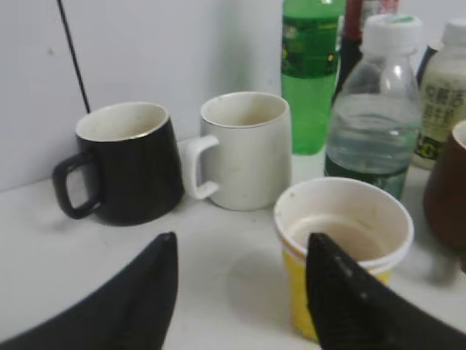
<question>my fingertips and the bottle at <374, 127>, less than 0.06 metres apart? True or false?</question>
<answer>False.</answer>
<question>fingertips—the yellow cup at <369, 224> distance?</question>
<answer>Measured from the fingertips, the yellow cup at <369, 224> is 0.123 metres away.</answer>
